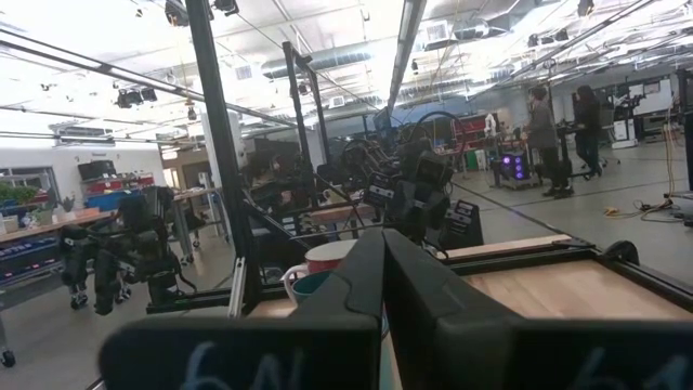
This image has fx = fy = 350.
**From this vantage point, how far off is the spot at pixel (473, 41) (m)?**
4.978 meters.

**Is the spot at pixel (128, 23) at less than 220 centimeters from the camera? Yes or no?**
no

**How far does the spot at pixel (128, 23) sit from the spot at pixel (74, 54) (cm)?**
About 58.6 centimeters.

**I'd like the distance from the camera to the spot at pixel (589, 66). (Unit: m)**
It's 4.998 meters away.

